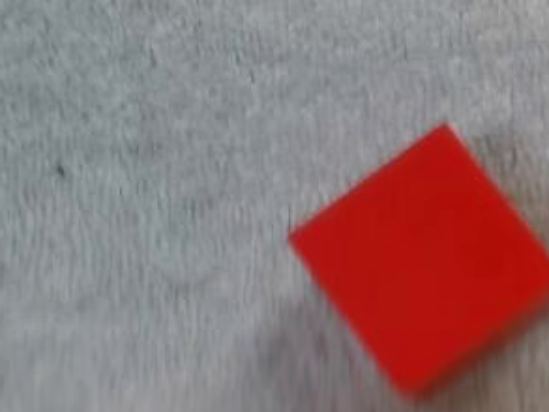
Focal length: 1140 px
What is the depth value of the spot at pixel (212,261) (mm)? 256 mm
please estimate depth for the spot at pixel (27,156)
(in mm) 269 mm
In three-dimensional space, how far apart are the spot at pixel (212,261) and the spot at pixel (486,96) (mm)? 71 mm
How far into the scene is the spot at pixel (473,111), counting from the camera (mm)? 252 mm
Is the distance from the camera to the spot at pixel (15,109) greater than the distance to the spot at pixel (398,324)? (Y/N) Y
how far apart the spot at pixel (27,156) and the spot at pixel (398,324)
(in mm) 104 mm
